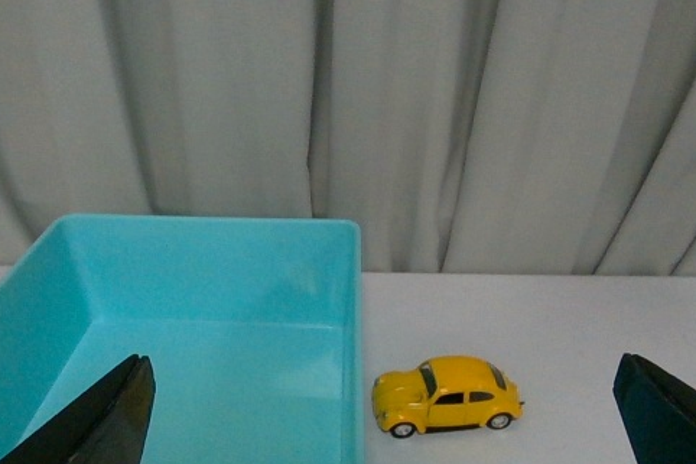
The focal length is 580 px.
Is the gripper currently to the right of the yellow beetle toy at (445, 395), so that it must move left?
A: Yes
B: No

B: No

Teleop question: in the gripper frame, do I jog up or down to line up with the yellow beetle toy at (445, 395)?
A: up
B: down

B: down

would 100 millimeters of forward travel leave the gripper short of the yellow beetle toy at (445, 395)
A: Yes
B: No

A: Yes

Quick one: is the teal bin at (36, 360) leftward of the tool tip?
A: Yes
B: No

A: Yes

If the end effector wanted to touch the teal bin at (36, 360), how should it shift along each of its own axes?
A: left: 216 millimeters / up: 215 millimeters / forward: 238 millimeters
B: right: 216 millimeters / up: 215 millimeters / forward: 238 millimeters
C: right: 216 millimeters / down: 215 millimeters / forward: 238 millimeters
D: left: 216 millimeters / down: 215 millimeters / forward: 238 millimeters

D: left: 216 millimeters / down: 215 millimeters / forward: 238 millimeters

